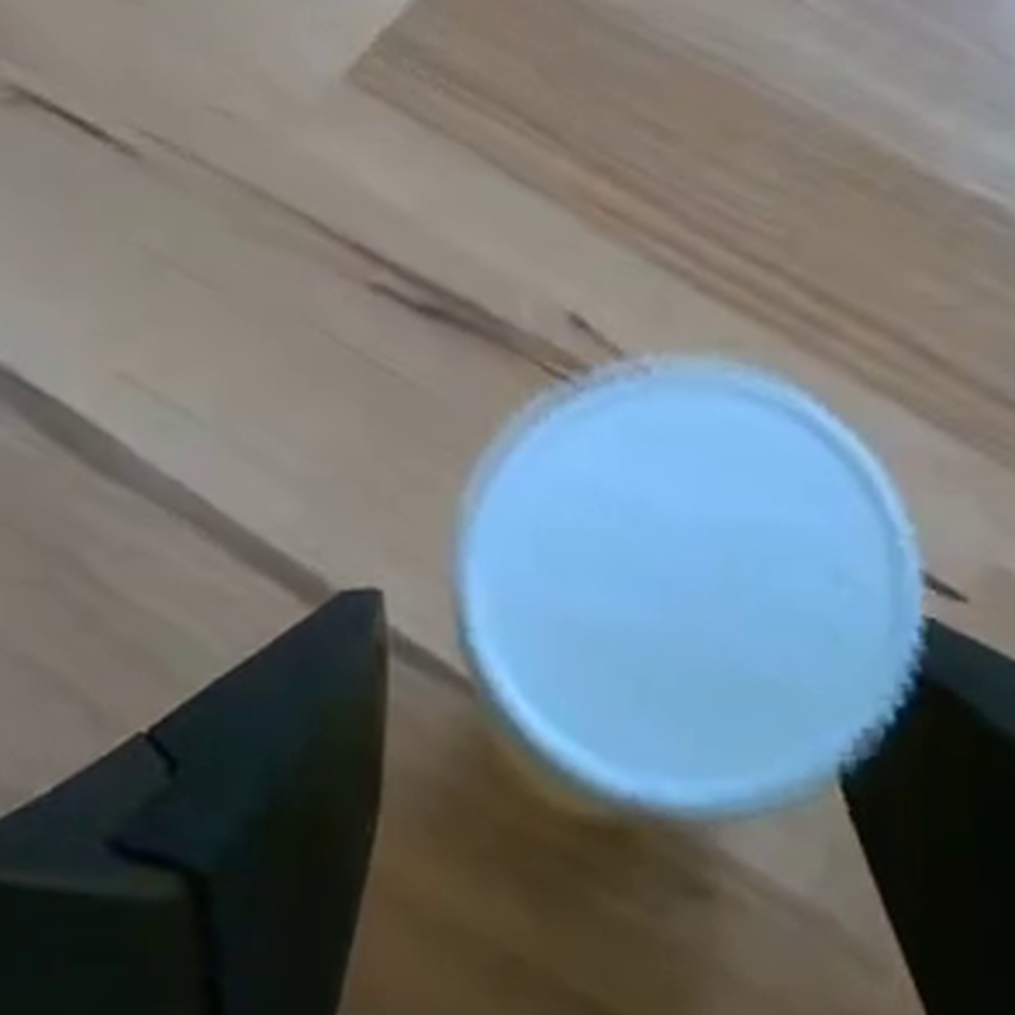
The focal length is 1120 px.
Depth of the white cap from the viewer, in m? A rough figure will do.
approximately 0.06 m
width check, the white cap vs 0.01 m: is it wider
(Y/N)
Y
